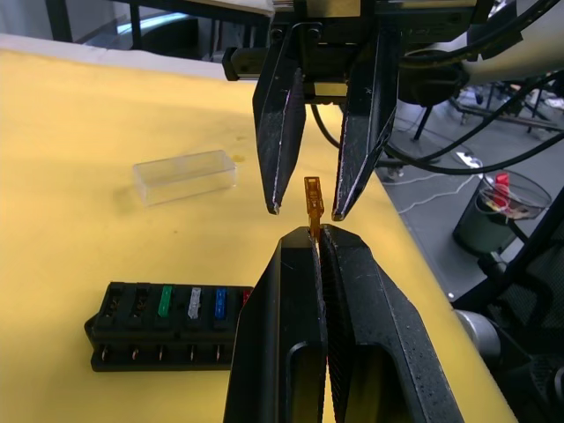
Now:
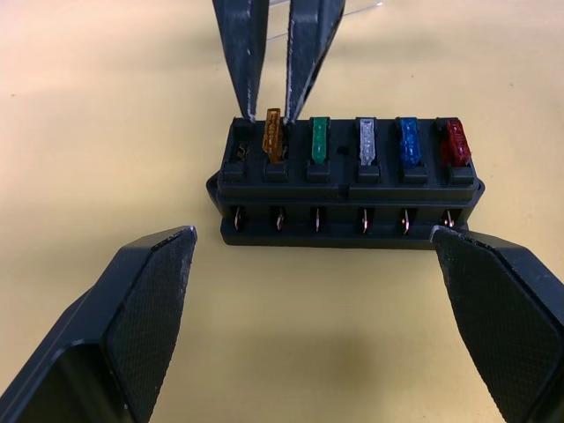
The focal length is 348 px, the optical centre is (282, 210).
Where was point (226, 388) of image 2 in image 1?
out of view
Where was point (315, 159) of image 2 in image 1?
[160, 315]
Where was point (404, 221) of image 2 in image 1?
[217, 352]
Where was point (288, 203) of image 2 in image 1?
[141, 342]
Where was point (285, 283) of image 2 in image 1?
[134, 399]
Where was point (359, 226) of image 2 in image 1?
[189, 356]
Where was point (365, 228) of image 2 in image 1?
[192, 358]
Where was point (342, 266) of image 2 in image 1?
[175, 384]
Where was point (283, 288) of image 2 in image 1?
[132, 403]
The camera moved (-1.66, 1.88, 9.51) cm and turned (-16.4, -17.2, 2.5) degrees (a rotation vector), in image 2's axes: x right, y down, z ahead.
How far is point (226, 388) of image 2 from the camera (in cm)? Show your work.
In image 1: out of view, so can't triangulate
Estimated depth: about 10.4 cm
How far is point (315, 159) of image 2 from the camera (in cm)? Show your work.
In image 1: (160, 315)
Lens distortion: small
With the camera's turn undone = (160, 315) rotated by (16.4, 17.2, -2.5) degrees = (275, 212)
Disparity in y = 212 - 159 = 53 px
Pixels from centre = 212 - 210 = 2 px
Depth = (focal length * move down - pixels from centre * move ahead) / disparity = (348 * 1.88 - 2 * 9.51) / 53 = (654.24 - 19.02) / 53 = 635.22 / 53 = 12.0 cm
